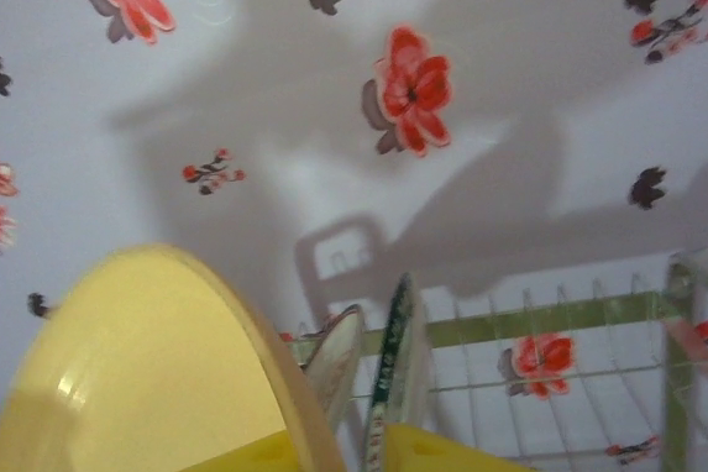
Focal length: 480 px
At which pixel can you see a yellow plate, and how far away, in centimeters?
Answer: column 153, row 384, 16 centimeters
